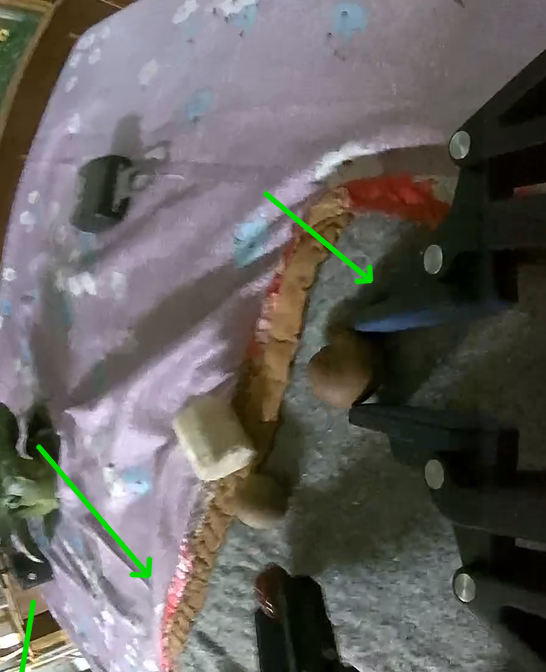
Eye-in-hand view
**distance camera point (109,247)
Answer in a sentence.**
It's 24.3 cm away.

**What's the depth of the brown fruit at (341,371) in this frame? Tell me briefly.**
Estimated at 11.4 cm.

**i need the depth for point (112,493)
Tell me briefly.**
About 23.4 cm.

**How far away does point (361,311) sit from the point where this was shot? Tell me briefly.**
Maybe 11.1 cm.

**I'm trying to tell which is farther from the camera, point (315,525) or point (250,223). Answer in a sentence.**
The farther one is point (250,223).

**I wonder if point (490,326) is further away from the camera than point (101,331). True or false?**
False.

